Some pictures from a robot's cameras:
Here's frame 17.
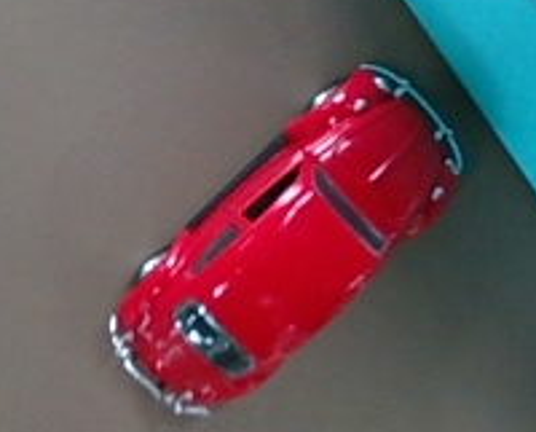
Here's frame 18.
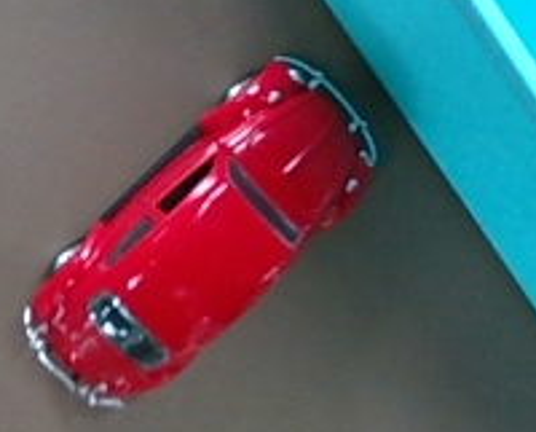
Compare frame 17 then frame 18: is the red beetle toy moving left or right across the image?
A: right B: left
B: left
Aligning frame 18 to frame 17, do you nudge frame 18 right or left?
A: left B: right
B: right
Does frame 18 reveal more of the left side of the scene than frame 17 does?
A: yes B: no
B: no
